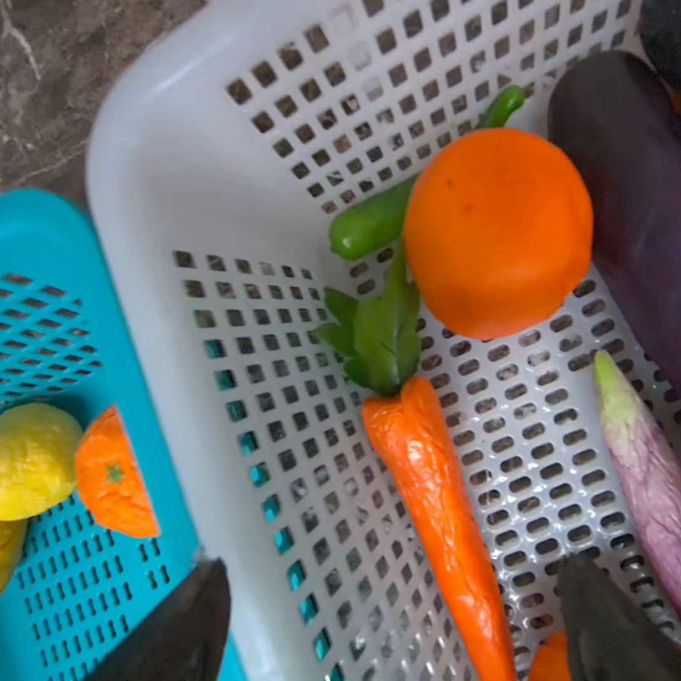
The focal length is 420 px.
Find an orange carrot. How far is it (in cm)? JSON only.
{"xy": [405, 419], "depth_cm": 17.4}
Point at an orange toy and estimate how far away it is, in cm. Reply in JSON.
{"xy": [498, 226], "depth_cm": 13.9}
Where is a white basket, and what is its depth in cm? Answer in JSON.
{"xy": [301, 97], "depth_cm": 15.2}
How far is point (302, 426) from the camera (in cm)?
16.6
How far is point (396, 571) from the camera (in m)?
0.173
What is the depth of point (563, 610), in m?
0.092
